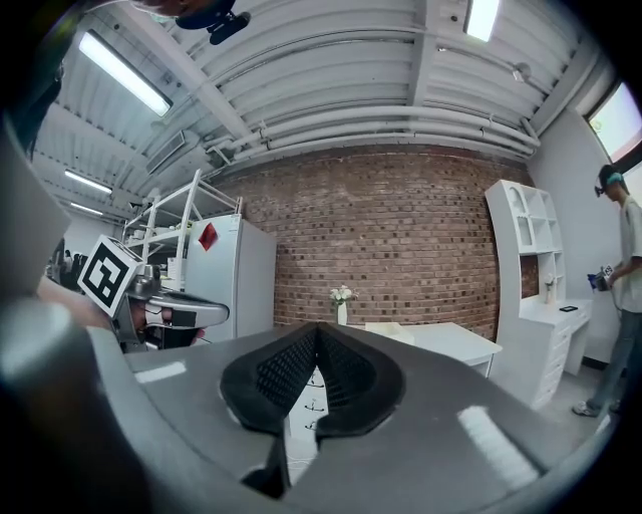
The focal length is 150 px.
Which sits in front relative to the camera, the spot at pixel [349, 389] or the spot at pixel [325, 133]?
The spot at pixel [349, 389]
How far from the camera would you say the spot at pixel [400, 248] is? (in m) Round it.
1.2 metres
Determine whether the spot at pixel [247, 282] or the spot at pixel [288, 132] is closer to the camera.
The spot at pixel [247, 282]
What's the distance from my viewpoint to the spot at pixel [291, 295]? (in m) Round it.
1.3 metres
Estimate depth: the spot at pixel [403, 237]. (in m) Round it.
1.2 metres
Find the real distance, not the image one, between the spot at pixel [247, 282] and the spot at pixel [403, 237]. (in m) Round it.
1.3 metres
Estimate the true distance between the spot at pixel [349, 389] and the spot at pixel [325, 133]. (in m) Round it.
1.7 metres
